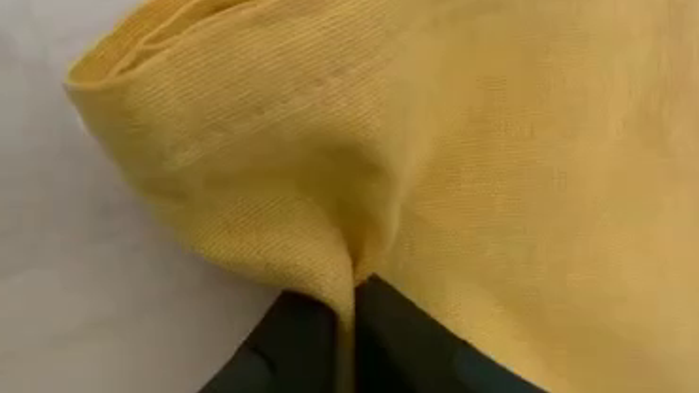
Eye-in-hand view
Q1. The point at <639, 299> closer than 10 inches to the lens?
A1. yes

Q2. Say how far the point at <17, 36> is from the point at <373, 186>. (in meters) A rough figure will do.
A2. ~0.07 meters

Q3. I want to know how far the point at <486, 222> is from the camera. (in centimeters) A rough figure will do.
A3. ~12 centimeters

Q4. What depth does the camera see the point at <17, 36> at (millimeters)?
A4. ~102 millimeters

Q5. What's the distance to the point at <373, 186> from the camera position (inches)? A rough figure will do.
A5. ~4 inches

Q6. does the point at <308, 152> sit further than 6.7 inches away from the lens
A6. no

